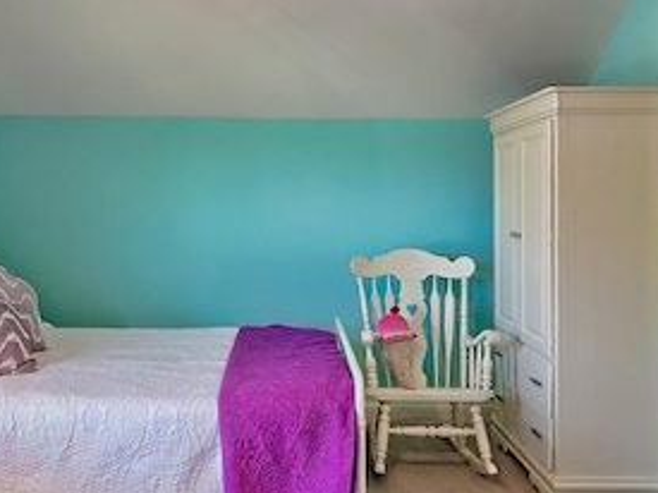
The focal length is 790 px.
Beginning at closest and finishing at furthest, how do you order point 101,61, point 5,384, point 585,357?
point 5,384, point 585,357, point 101,61

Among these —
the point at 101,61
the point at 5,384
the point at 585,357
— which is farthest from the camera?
the point at 101,61

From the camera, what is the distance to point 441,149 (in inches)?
180

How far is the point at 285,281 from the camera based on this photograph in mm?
4551

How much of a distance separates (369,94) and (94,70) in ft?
4.90

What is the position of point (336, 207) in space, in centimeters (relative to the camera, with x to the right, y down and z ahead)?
(4, -22, 455)

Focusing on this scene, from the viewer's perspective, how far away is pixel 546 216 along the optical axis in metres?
3.46

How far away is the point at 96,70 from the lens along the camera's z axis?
419 centimetres

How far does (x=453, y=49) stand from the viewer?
4132 millimetres

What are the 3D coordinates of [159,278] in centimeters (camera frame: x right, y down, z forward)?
(-99, 19, 452)

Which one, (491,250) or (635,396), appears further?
(491,250)

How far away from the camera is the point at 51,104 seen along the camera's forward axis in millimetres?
4404

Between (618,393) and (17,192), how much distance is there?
335cm

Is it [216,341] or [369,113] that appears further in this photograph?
[369,113]

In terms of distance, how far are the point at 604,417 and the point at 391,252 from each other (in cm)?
150

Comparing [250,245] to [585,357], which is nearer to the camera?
[585,357]

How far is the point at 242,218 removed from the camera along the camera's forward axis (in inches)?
178

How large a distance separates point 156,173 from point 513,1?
2.12 m

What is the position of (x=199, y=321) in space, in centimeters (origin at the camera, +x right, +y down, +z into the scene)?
(-76, 44, 452)

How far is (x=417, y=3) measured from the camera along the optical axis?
12.6 ft

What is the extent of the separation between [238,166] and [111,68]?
0.87 m

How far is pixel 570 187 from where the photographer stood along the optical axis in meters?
3.38

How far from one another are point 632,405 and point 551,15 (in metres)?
1.89
